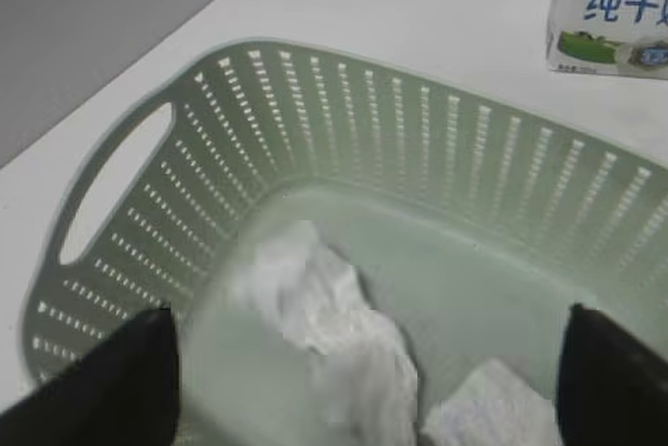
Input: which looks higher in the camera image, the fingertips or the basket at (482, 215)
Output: In the camera image, the basket at (482, 215) appears higher than the fingertips.
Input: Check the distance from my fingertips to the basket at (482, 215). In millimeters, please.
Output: Something like 187 mm.
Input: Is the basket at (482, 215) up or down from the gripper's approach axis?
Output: The gripper should go down.
